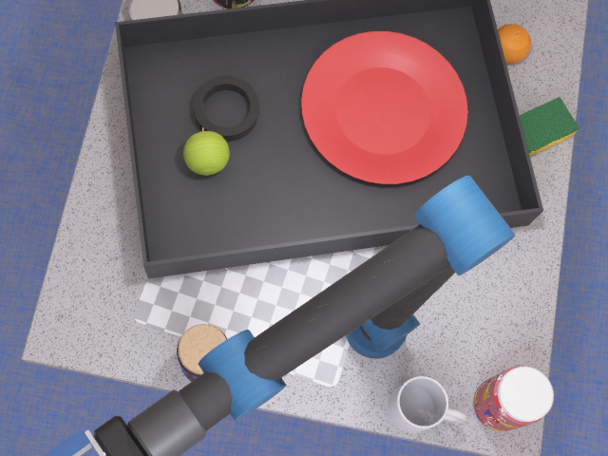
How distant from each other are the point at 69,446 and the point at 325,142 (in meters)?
0.664

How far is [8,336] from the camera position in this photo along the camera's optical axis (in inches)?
77.41

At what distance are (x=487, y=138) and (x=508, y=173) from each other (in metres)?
0.067

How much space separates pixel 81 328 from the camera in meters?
1.346

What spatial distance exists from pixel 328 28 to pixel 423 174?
30.2cm

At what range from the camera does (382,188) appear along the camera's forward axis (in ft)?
4.732

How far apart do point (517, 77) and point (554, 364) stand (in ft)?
2.566

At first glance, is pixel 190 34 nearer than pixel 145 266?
No

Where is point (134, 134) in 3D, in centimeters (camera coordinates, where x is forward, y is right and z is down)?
(143.3, -26.9, -14.9)

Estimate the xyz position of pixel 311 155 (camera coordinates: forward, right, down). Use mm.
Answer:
(1450, 11, -116)

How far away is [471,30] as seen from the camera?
153.8cm

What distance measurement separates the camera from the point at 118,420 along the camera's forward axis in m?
0.980

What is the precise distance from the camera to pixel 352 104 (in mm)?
1477

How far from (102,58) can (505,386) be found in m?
1.367

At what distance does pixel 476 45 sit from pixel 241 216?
496mm

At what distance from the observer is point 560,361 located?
6.693ft

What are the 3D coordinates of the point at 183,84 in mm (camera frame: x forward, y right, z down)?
(1471, -195, -234)

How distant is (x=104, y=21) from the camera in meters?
2.209

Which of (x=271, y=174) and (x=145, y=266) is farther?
(x=271, y=174)

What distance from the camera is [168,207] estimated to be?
4.618 feet
